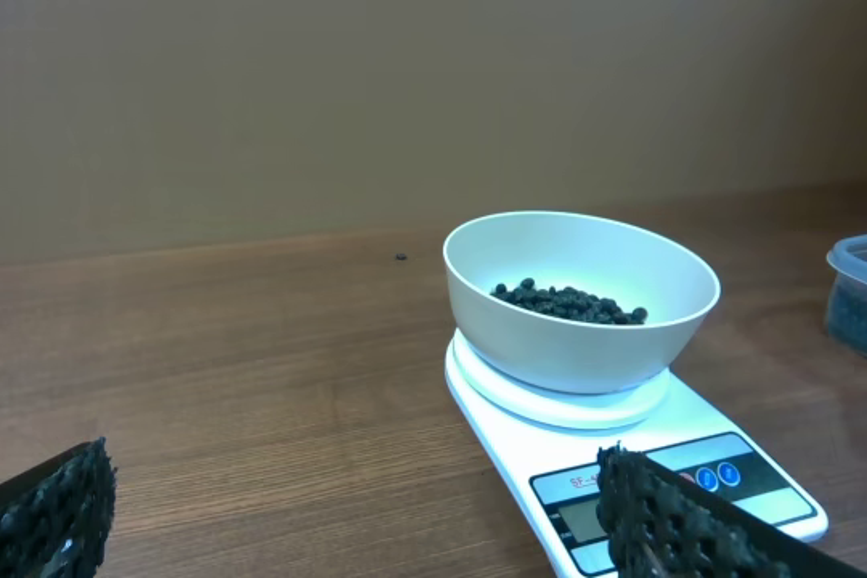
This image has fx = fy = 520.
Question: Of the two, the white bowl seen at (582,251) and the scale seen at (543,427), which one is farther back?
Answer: the white bowl

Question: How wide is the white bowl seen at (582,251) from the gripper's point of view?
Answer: roughly 13.3 centimeters

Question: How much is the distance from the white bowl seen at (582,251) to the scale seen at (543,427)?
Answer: roughly 15.6 centimeters

